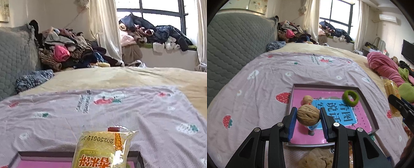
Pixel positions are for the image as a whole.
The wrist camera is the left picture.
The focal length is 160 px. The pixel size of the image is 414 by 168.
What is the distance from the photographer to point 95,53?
1923 millimetres

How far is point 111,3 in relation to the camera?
232.5 centimetres

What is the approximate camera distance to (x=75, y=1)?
2424 millimetres

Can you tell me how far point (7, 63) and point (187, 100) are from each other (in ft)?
3.925

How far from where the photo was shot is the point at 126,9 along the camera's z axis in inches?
121.66

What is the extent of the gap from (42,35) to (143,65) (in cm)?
144.2

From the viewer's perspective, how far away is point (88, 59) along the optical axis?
6.125 feet

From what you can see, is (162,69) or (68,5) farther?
(68,5)

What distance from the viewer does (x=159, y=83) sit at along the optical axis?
3.231ft

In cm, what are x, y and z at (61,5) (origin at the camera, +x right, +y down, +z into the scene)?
(-65.8, -137.1, 244.9)

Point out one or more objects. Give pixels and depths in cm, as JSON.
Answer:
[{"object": "bed", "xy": [123, 77], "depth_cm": 115.8}]

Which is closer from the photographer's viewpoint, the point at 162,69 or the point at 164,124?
the point at 164,124

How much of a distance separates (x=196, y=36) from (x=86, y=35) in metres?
1.886

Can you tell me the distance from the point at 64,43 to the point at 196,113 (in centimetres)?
162.8

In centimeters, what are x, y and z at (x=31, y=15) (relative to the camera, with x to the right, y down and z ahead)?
(-97.0, -105.2, 202.8)

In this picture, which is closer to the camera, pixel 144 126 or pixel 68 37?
pixel 144 126

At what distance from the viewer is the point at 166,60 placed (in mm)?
2652

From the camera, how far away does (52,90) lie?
38.72 inches
